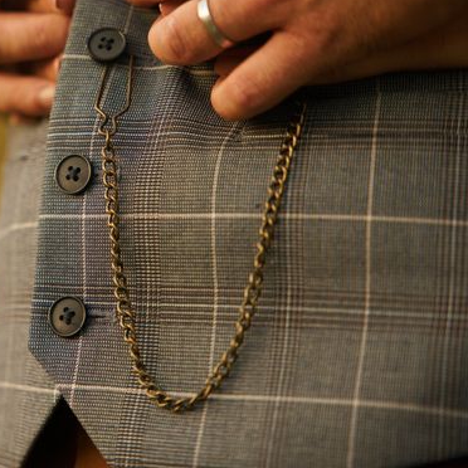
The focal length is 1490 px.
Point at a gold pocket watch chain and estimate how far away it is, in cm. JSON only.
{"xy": [120, 269], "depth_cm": 59.5}
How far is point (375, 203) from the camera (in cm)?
55.9
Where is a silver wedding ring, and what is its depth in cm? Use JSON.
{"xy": [211, 24], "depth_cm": 57.3}
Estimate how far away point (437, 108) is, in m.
0.563
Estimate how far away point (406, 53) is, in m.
0.563
